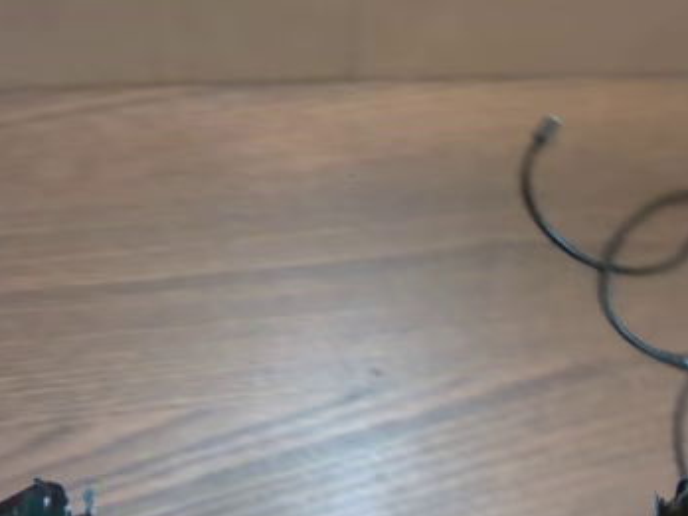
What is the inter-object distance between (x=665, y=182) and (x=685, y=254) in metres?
0.066

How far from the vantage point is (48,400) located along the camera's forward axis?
392 millimetres

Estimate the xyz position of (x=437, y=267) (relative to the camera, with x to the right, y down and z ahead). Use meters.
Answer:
(0.068, 0.008, 0.462)

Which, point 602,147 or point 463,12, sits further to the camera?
point 602,147

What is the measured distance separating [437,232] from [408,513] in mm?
200

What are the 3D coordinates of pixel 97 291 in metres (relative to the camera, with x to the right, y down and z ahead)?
(-0.160, 0.022, 0.426)

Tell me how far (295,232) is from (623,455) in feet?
0.890

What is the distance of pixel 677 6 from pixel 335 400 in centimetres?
41.1

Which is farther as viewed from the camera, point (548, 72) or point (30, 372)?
point (548, 72)

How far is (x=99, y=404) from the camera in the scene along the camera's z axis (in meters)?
0.393

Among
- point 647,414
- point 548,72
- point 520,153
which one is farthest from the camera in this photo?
point 548,72

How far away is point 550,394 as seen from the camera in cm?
42.7

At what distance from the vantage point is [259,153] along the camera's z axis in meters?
0.490

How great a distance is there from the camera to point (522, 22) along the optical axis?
0.501m

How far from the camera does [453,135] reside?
518 millimetres

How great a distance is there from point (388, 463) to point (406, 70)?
31.2 cm

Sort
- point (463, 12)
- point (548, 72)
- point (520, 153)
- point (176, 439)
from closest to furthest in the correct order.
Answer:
point (176, 439), point (463, 12), point (520, 153), point (548, 72)

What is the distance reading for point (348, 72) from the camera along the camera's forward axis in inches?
20.59

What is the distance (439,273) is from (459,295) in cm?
2.1

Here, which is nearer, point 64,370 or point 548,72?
point 64,370

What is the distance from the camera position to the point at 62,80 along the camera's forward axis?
0.490 m

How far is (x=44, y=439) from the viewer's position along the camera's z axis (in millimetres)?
381

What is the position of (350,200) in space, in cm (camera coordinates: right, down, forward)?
(0.6, -4.2, 48.0)
